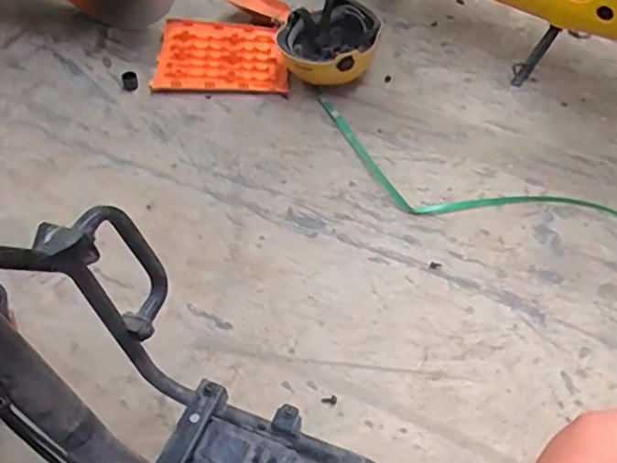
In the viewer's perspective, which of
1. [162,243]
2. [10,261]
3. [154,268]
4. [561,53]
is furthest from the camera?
[561,53]

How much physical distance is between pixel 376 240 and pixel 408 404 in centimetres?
34.5

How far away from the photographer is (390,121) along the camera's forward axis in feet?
4.544

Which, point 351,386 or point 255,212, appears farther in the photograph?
point 255,212

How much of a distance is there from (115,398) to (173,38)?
0.974 m

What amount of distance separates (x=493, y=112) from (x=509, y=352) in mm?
683

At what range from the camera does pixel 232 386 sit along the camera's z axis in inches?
37.00

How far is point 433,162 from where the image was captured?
1308 mm

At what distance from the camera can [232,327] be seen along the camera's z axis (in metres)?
1.003

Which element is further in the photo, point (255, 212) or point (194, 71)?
point (194, 71)

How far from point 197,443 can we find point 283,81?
3.395ft

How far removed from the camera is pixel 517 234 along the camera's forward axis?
3.902 feet

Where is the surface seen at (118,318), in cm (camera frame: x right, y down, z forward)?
(-19.6, 9.0, 59.8)

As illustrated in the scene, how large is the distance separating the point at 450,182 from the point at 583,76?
594 millimetres

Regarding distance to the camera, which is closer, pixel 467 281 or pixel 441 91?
pixel 467 281

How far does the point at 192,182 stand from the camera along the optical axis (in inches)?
48.06

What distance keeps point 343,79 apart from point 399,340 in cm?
66.4

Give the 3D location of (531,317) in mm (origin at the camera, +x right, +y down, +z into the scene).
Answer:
(408, 156, 1059)

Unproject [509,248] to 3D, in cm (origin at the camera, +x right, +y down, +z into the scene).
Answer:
(40.4, 3.4, 116.5)

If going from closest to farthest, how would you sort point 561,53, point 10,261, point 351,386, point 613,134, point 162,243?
1. point 10,261
2. point 351,386
3. point 162,243
4. point 613,134
5. point 561,53

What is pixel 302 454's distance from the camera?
0.638m

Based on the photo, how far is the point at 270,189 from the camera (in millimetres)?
1213

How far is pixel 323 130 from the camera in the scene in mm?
1366
